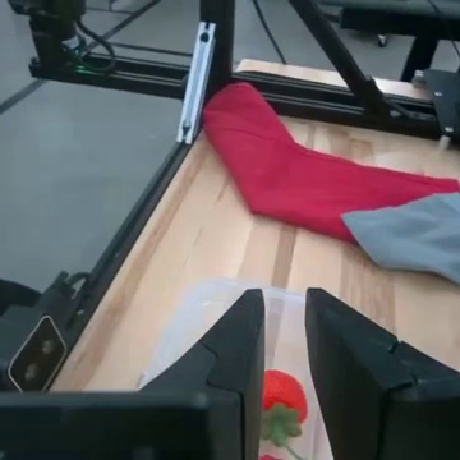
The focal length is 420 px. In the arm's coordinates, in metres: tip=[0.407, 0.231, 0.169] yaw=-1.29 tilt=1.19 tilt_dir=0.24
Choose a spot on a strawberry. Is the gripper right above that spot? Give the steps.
Strawberry: pixel (283, 390)
Where the gripper would land: below the picture
Error right in the picture: about 0.024 m
Error up in the picture: about 0.051 m
Picture right, in the arm's axes = (cos(yaw), sin(yaw)) = (cos(-1.29), sin(-1.29)) = (0.277, -0.961)
Picture up, in the arm's axes = (-sin(yaw), cos(yaw)) = (0.961, 0.277)
Move = error right * picture right + error up * picture up = 0.024 * (0.277, -0.961) + 0.051 * (0.961, 0.277) = (0.056, -0.009) m
Goal = tip + move = (0.407, 0.231) + (0.056, -0.009) = (0.463, 0.222) m
Length of the move = sqrt(0.056^2 + (-0.009)^2) = 0.057 m
Lined up (within 0.02 m)? 0.057 >= 0.02, so no
